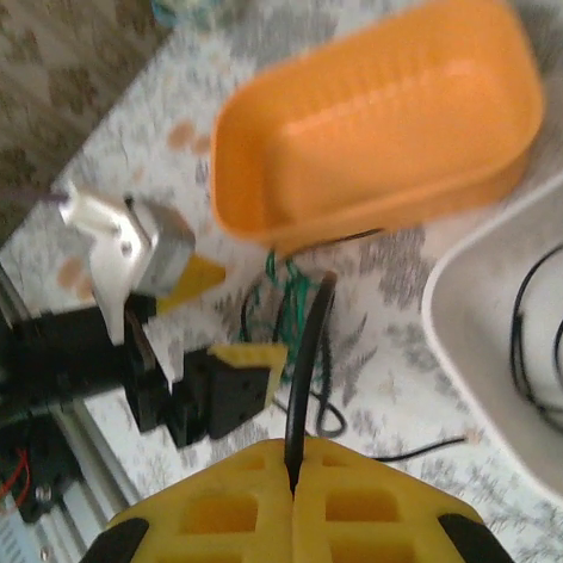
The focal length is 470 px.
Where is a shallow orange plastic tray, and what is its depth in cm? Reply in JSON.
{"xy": [400, 125], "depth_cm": 39.5}
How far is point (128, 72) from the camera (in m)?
0.67
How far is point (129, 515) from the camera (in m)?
0.07
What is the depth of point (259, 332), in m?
0.39
